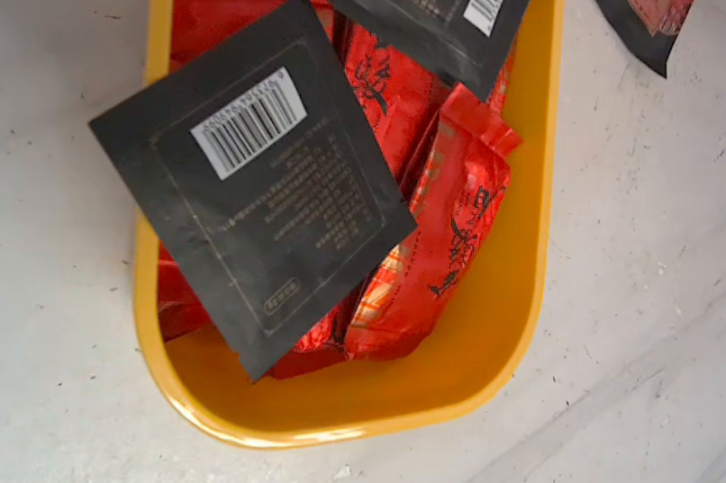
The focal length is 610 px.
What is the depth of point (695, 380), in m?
0.450
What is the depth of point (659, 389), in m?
0.424
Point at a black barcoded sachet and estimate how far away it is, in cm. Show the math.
Location: (241, 149)
Opposite edges: (195, 58), (345, 297)
Apparent size = sqrt((345 - 195)^2 + (297 - 58)^2) = 282 px
Physical size: about 8.8 cm
Distance = focal length * physical size / apparent size = 610 * 8.8 / 282 = 19.0 cm
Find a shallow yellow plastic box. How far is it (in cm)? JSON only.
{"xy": [349, 400], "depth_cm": 22.8}
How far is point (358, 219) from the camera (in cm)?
21.3
